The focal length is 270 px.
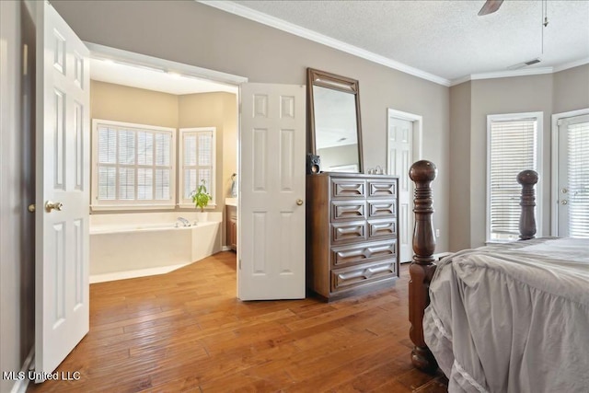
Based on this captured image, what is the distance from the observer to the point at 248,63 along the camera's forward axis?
270cm

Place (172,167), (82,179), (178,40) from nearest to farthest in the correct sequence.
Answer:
(82,179) < (178,40) < (172,167)

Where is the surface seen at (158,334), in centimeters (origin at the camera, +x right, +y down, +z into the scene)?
(-98, 99, 196)

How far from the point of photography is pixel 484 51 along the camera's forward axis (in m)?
3.48

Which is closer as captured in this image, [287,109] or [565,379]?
[565,379]

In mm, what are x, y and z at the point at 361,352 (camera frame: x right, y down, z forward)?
(424, 995, 1731)

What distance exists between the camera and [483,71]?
4.05 metres

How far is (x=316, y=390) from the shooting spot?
139cm

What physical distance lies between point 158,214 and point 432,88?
199 inches

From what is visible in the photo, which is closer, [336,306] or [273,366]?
[273,366]

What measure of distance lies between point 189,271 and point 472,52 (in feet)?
15.4

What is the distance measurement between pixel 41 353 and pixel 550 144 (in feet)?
18.8

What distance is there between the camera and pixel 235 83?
2.62 meters

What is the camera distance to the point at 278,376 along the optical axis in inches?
58.9

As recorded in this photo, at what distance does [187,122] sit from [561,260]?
17.4 ft

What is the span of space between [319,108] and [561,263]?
8.19ft

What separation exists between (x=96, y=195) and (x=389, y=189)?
4.52 meters

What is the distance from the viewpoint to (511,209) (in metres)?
4.03

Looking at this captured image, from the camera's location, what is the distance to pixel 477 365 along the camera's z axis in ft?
3.67

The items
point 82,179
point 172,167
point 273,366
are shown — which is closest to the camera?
point 273,366

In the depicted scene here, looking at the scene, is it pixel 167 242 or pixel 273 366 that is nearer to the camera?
pixel 273 366

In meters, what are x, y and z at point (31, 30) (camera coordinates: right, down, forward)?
(-1.57, -0.99, 1.63)

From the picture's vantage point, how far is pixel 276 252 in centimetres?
262
